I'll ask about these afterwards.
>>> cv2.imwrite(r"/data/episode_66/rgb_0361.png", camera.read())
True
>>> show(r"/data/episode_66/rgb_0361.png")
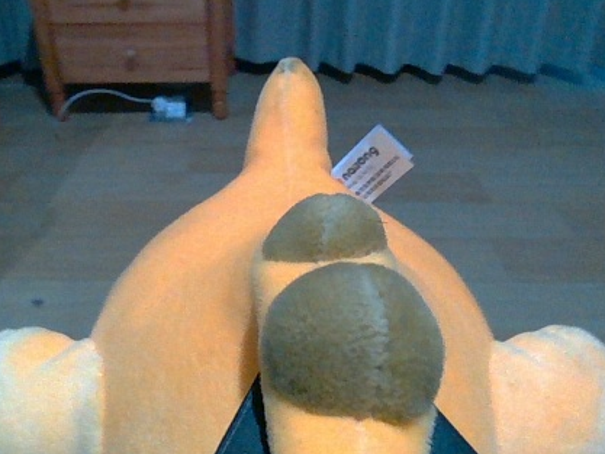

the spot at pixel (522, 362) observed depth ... 15.8 cm
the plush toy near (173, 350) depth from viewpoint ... 13.0 cm
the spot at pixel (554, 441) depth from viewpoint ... 15.2 cm
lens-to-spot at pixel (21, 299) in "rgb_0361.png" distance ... 88.0 cm
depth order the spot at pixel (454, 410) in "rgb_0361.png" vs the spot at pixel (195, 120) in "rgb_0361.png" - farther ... the spot at pixel (195, 120) in "rgb_0361.png"
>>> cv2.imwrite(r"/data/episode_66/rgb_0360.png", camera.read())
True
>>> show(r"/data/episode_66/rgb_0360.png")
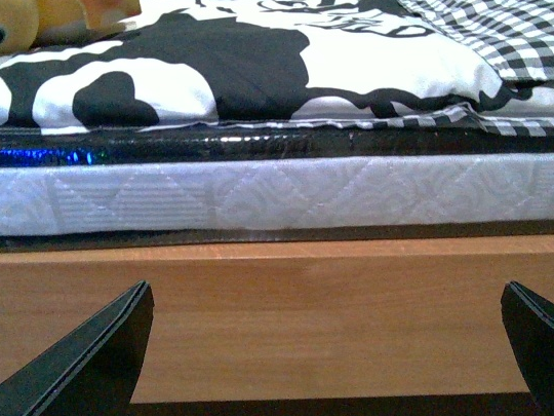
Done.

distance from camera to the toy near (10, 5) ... 32.1 cm
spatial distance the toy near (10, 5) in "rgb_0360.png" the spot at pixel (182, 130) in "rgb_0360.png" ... 18.4 cm
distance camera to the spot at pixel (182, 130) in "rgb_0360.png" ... 27.7 cm
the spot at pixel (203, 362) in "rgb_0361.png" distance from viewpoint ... 12.2 cm
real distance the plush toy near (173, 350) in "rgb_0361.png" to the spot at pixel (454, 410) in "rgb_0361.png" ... 6.6 cm
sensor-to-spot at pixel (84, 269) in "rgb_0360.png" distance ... 29.2 cm
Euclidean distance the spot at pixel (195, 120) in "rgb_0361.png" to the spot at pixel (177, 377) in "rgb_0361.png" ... 134.9 cm
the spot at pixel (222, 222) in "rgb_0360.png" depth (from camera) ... 30.0 cm
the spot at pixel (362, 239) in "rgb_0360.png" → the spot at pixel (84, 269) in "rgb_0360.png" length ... 20.2 cm
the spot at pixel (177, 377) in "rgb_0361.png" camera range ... 12.5 cm
